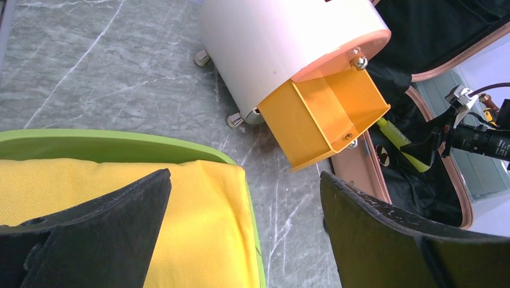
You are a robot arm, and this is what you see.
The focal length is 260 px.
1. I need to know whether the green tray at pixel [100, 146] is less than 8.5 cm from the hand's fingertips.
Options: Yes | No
No
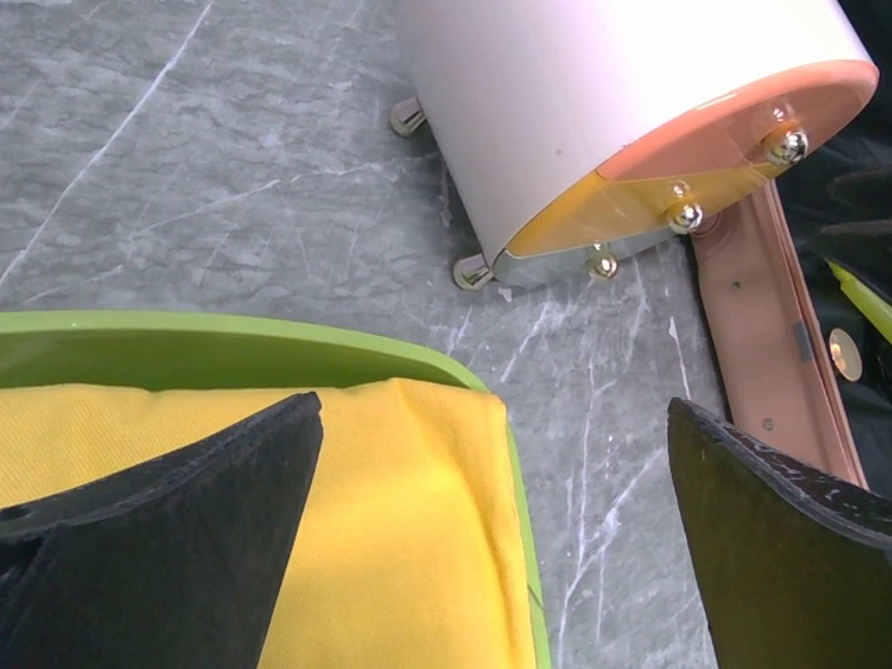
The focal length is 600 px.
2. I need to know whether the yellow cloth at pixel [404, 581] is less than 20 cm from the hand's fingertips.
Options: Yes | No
Yes
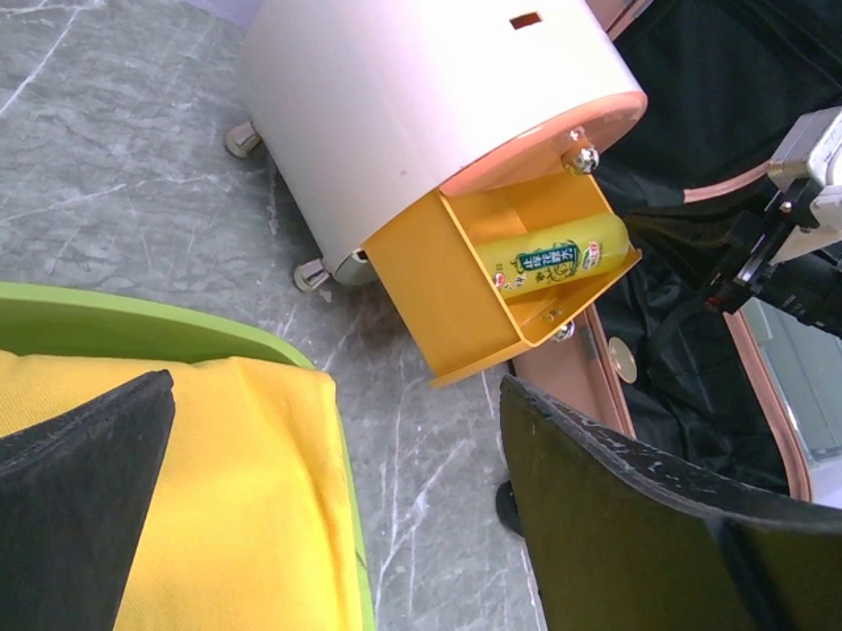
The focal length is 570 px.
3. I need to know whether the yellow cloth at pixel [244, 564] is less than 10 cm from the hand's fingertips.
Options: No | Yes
No
